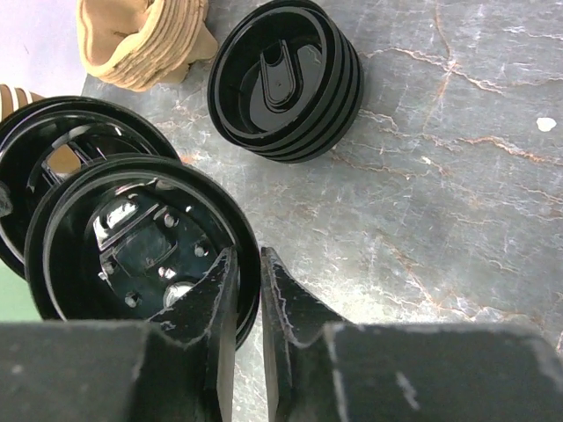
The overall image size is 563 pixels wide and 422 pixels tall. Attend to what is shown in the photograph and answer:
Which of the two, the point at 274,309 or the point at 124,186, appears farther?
the point at 124,186

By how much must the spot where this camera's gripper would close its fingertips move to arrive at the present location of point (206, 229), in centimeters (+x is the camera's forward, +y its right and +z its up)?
(0.1, -1.7, 1.0)

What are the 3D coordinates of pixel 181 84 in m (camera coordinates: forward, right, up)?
(0.350, -0.094, 0.118)

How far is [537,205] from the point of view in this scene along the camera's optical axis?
0.191m

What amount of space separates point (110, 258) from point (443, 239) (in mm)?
170

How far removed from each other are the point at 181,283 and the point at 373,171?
0.140 m

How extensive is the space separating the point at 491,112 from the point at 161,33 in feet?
0.697

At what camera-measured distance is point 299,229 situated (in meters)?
0.267

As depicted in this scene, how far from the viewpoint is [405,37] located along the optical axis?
9.14 inches

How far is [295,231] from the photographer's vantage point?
0.881 ft

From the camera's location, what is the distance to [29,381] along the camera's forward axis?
1.15 inches

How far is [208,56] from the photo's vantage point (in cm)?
32.2

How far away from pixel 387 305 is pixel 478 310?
0.156 ft

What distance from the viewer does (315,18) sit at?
20.6cm

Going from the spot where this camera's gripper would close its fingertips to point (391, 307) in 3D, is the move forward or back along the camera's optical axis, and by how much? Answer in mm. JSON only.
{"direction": "forward", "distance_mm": 79}

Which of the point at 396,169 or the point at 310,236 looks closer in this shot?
the point at 396,169

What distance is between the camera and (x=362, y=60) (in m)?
0.247

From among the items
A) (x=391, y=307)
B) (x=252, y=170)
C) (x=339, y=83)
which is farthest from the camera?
(x=252, y=170)

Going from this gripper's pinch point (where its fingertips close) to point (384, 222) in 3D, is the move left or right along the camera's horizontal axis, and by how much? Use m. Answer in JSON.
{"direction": "right", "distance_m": 0.074}

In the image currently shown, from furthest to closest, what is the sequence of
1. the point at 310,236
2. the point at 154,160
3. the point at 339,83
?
the point at 310,236
the point at 339,83
the point at 154,160

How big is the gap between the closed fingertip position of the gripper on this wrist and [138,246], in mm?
45

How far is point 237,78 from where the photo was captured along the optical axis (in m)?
0.251

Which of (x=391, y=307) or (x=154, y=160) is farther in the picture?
(x=391, y=307)

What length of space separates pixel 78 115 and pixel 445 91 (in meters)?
0.189

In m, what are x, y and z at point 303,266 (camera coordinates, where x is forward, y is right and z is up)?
(0.263, 0.015, -0.038)

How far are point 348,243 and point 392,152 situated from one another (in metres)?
0.062

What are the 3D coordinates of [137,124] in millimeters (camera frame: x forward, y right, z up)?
(153, -59, 36)
